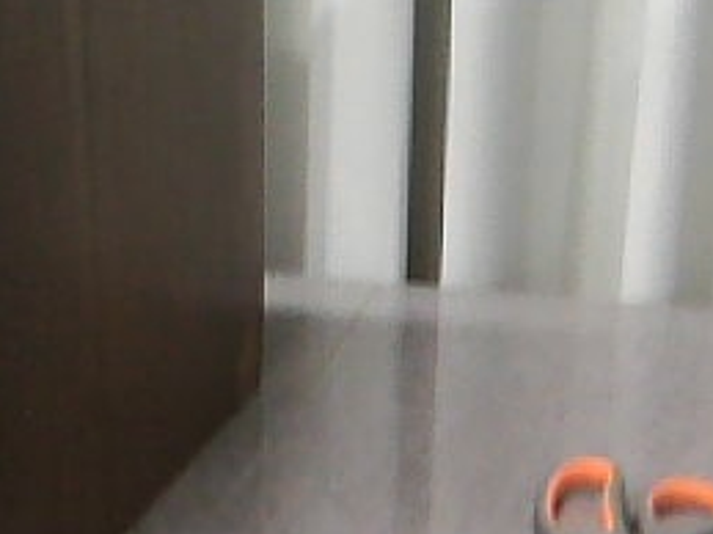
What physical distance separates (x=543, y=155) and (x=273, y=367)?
227mm

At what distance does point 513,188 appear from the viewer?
80.5 cm

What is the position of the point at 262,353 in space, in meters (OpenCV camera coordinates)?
(-0.043, 0.041, 0.648)

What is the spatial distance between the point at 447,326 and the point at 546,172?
12.0 cm

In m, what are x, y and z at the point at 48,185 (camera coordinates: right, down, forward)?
(-0.088, -0.023, 0.414)

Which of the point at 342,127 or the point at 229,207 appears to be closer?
the point at 229,207

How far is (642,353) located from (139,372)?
321 mm

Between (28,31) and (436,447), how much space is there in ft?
0.861

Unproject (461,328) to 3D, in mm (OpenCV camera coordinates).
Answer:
(58, 34, 754)

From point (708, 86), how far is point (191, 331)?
1.210ft

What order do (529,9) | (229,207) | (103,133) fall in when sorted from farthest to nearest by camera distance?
(529,9) > (229,207) > (103,133)

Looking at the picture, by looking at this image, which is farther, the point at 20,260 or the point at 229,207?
the point at 229,207

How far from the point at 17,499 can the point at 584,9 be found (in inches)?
18.95

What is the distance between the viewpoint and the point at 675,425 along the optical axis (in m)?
0.611

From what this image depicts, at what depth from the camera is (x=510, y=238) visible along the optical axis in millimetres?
815

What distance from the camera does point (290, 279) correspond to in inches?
33.26

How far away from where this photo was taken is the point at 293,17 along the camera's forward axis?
80.6 cm

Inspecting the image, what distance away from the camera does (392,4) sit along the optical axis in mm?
786

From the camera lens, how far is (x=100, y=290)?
45.6 centimetres

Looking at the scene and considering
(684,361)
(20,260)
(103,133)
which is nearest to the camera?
(20,260)

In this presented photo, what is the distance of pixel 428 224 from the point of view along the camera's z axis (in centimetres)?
83.1

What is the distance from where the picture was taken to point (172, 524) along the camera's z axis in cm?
50.5
